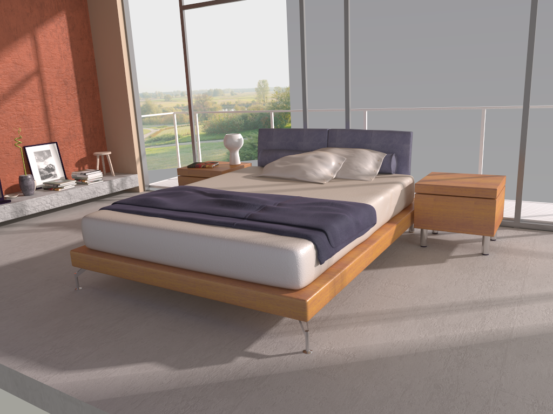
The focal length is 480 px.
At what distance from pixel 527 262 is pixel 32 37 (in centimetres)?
603

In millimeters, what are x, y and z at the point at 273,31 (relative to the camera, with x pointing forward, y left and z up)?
(23982, 149, 8803)

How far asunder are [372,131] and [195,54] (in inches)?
793

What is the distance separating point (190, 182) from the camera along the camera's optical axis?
5.26 metres

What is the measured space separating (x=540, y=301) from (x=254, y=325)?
1.81 m

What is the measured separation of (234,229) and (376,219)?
1041 mm

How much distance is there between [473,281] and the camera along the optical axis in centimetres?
339

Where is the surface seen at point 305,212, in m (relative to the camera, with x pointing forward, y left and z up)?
(3.11, -0.19, -0.03)

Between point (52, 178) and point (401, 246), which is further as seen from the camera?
point (52, 178)

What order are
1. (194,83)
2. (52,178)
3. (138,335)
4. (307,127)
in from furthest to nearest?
(194,83) > (52,178) > (307,127) > (138,335)

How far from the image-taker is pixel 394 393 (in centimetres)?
221

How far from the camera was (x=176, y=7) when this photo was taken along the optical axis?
22248mm

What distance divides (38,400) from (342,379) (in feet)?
5.17

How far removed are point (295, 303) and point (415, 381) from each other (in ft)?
2.28

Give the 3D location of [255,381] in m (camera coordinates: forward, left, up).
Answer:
(2.35, 0.10, -0.86)

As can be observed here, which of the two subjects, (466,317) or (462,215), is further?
(462,215)

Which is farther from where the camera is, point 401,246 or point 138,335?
point 401,246

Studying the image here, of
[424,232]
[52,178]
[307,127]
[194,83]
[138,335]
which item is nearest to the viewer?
[138,335]

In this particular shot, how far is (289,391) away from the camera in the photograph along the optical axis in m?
2.26

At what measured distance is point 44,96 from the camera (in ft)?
20.2

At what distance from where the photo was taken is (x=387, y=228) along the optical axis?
3.65 metres

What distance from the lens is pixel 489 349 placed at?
2538 millimetres

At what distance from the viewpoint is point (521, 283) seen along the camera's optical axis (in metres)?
3.31
